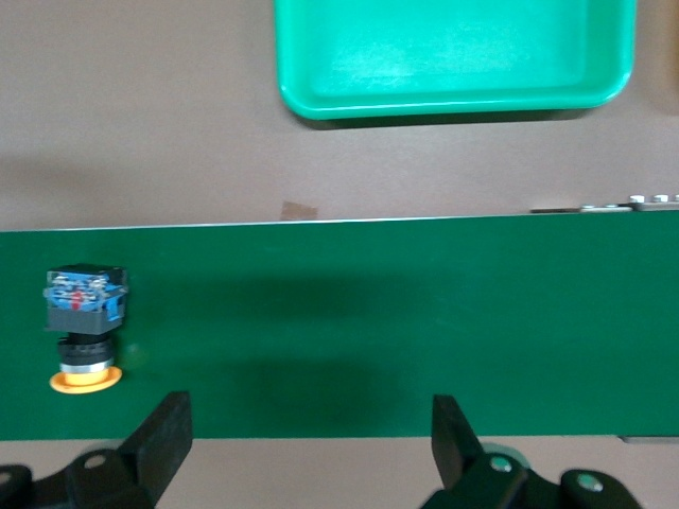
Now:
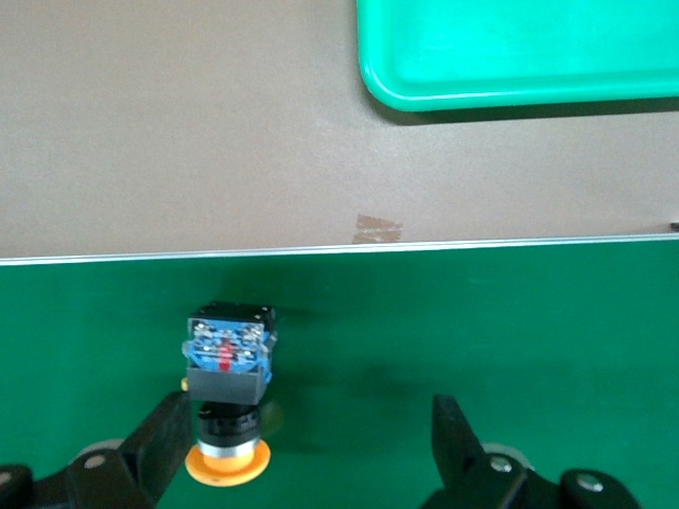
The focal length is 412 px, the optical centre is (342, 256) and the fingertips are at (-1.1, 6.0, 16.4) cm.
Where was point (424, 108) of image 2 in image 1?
[328, 117]
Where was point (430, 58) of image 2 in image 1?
[338, 77]
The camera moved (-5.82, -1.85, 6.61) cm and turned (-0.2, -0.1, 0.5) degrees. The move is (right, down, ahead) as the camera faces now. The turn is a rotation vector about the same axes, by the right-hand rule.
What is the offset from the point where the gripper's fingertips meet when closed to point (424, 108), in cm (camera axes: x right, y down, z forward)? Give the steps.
Same point in image 1: (328, 117)
Lens distortion: small
Corrected for the turn = (328, 117) rotated by (0.2, 0.1, -0.5) degrees = (327, 116)
Shift in x = 327 - 424 = -97 px
Pixels from centre = 327 - 342 = -15 px
Depth = (focal length * move right - pixels from centre * move ahead) / shift = (412 * (-5.82) - (-15) * 6.61) / (-97) = (-2397.84 - (-99.15)) / (-97) = -2298.69 / (-97) = 23.7 cm
Right of the camera = (x - centre x) * depth / focal length = (424 - 342) * 23.7 / 412 = 4.7 cm
Down from the camera = (y - centre y) * depth / focal length = (108 - 256) * 23.7 / 412 = -8.5 cm
From the fingertips = (right, down, depth) - fingertips = (4.7, -8.5, 23.7) - (-1.1, 6.0, 16.4) = (5.8, -14.5, 7.3) cm
Is that point where the fingertips would close? no
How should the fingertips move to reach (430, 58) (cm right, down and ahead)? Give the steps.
Same point in image 1: (338, 77)
Lens distortion: small
Corrected for the turn = (338, 77) rotated by (0.2, 0.1, -0.5) degrees = (337, 75)
Shift in x = 337 - 430 = -93 px
Pixels from centre = 337 - 342 = -5 px
Depth = (focal length * move right - pixels from centre * move ahead) / shift = (412 * (-5.82) - (-5) * 6.61) / (-93) = (-2397.84 - (-33.05)) / (-93) = -2364.79 / (-93) = 25.4 cm
Right of the camera = (x - centre x) * depth / focal length = (430 - 342) * 25.4 / 412 = 5.4 cm
Down from the camera = (y - centre y) * depth / focal length = (58 - 256) * 25.4 / 412 = -12.2 cm
From the fingertips = (right, down, depth) - fingertips = (5.4, -12.2, 25.4) - (-1.1, 6.0, 16.4) = (6.5, -18.2, 9.0) cm
Is that point where the fingertips would close? no
